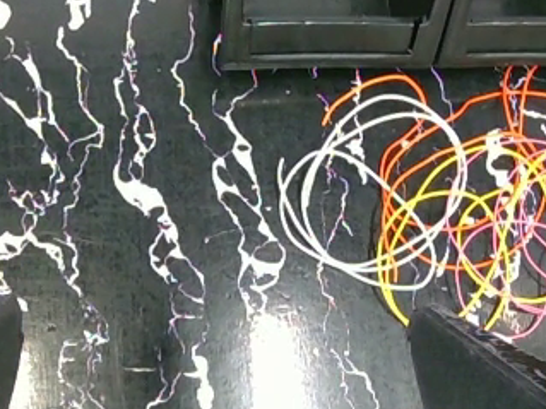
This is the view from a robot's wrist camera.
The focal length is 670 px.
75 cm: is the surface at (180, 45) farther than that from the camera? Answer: No
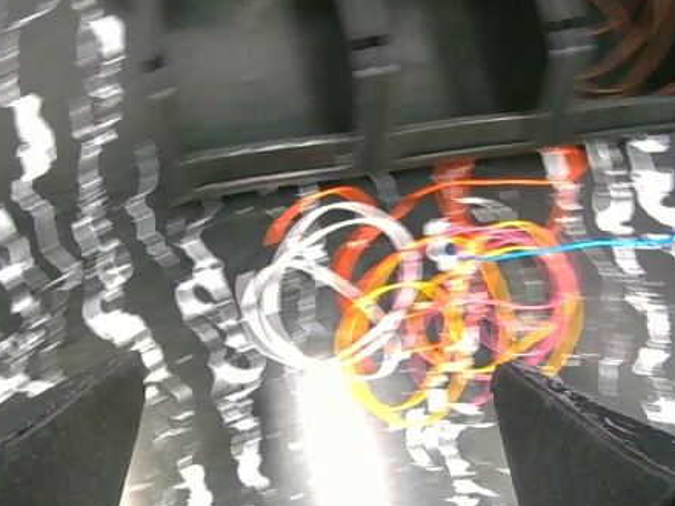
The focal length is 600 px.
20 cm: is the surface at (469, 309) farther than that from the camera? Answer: Yes
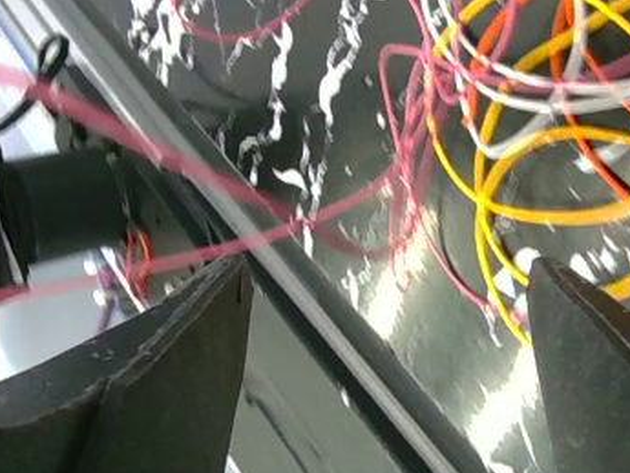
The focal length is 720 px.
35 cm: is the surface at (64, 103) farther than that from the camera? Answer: Yes
